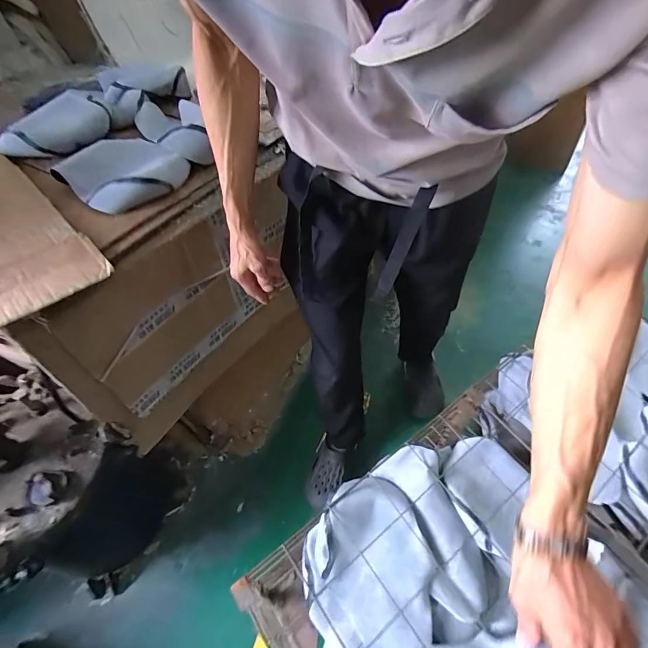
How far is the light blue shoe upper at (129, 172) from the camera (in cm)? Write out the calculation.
Opposite edges: (51, 173), (191, 166)
Real span: about 27.5 cm
Apparent span = sqrt((191 - 51)^2 + (173 - 166)^2) = 140 px
Focal length: about 370 px
Distance from the camera = focal length * real span / apparent span = 370 * 27.5 / 140 = 72.7 cm
